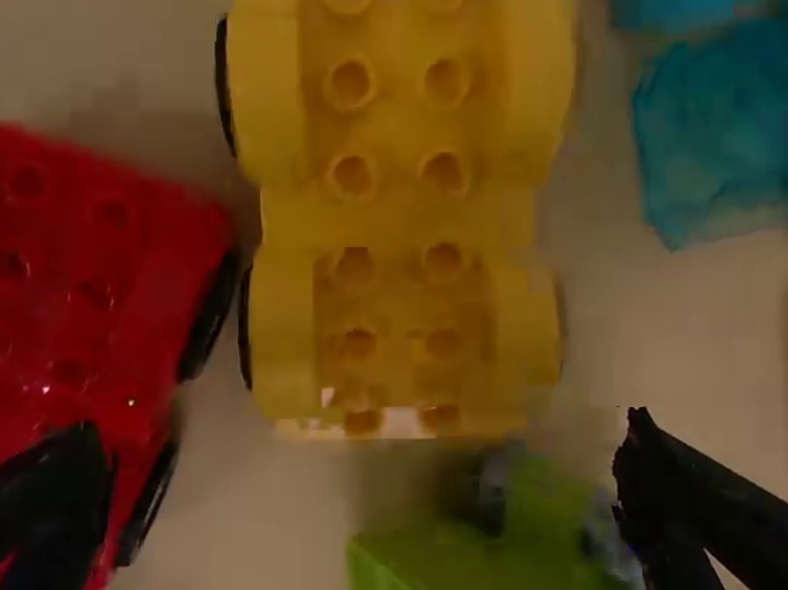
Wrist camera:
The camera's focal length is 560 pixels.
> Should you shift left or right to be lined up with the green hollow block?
right
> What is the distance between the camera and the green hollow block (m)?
0.124
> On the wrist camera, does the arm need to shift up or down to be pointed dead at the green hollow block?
down
